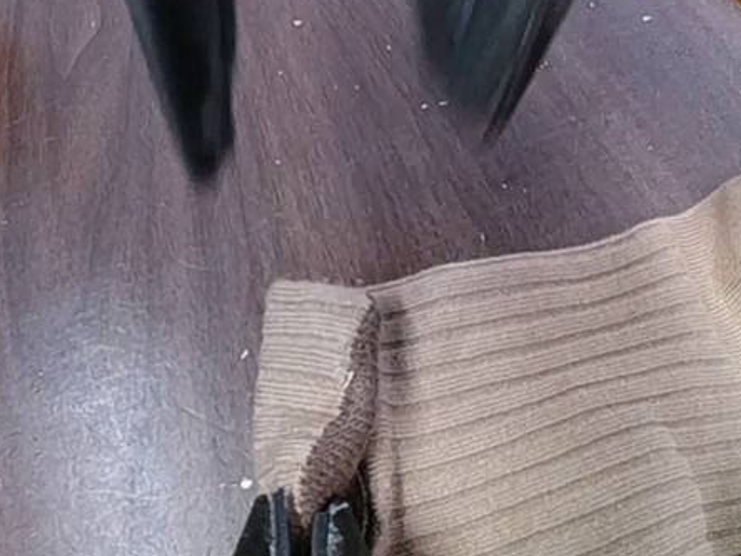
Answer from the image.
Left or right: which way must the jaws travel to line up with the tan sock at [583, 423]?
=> Right, judging by the image.
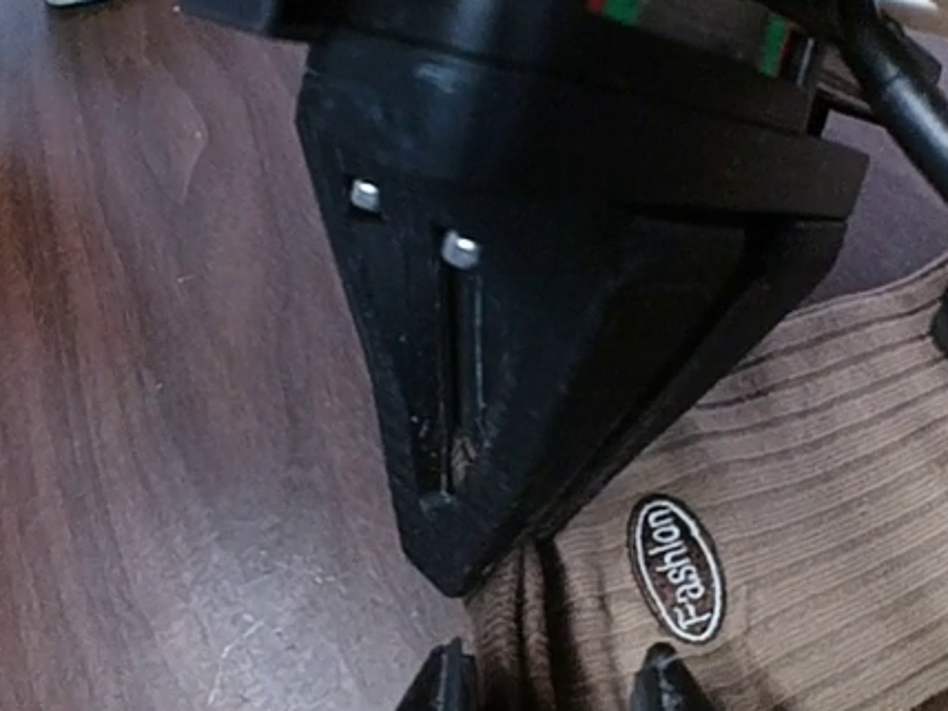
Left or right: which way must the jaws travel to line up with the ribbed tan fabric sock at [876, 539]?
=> Right, judging by the image.
